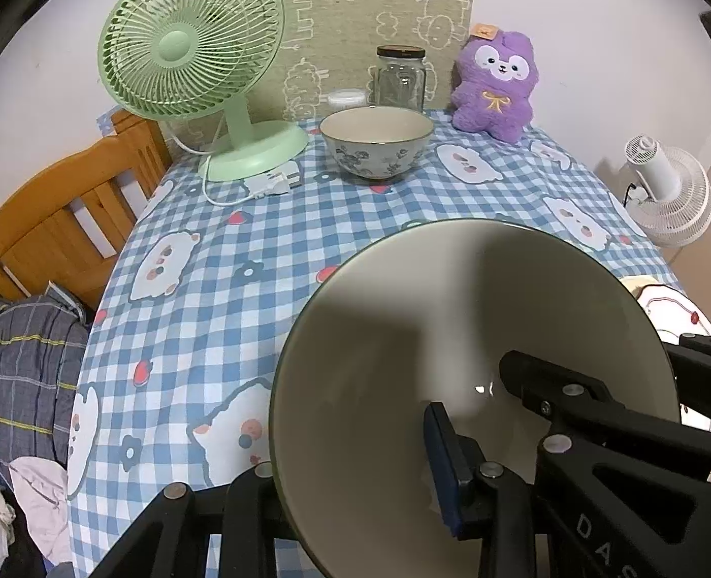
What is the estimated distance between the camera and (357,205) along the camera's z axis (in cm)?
32.1

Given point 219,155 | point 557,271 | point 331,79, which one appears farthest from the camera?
point 331,79

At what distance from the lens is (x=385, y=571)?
0.055m

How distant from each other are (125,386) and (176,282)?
111 mm

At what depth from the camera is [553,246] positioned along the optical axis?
9.4 cm

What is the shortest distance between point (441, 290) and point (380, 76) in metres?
0.425

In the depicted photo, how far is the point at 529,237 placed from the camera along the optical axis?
9.7 cm

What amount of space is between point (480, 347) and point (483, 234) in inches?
1.86

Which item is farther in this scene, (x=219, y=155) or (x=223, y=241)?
(x=219, y=155)

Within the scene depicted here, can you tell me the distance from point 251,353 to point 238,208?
7.60 inches

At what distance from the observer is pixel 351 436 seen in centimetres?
9.2

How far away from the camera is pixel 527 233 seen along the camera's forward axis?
0.317 feet

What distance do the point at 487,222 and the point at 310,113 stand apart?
513 millimetres

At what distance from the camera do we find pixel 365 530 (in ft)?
0.224

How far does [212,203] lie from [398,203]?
0.225 meters

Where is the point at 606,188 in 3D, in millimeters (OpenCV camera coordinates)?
(394, -179, 363)

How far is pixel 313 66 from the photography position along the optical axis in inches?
16.81

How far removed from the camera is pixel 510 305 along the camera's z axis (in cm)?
11.1

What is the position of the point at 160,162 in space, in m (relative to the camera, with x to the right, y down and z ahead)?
(-0.359, -0.243, 0.460)

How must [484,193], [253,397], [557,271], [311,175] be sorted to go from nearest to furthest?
[557,271], [253,397], [484,193], [311,175]

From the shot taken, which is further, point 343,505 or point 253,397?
point 253,397

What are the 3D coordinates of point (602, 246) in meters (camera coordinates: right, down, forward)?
(0.283, -0.061, 0.279)
